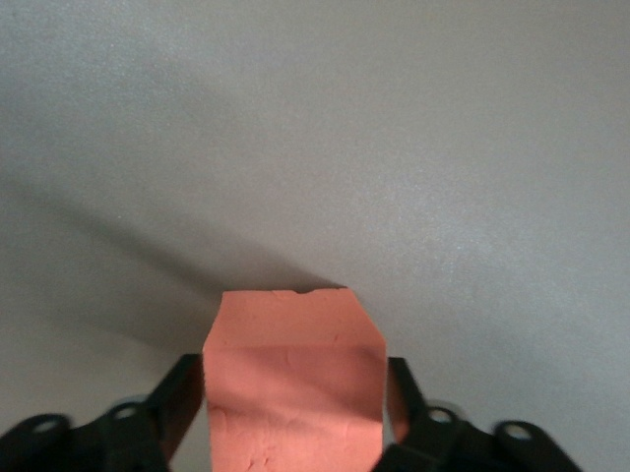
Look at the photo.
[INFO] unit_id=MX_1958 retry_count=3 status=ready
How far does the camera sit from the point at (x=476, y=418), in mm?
203
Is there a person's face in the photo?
No, there isn't.
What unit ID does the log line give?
The unit ID in the log line is MX_1958.
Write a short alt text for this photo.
A salmon-orange block sits between two black gripper fingers in front of a plain grey surface.
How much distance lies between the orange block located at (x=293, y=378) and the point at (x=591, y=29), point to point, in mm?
198
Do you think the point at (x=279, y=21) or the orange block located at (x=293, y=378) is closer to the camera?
orange block located at (x=293, y=378)
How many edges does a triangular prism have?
Nine edges
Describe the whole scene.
A salmon-orange block with a slightly creased face is between two dark gripper fingers at the bottom of the view. Behind it is a plain, smooth grey surface with soft shadows on the left and a faint sheen on the right.
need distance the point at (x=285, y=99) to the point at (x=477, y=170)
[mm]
94
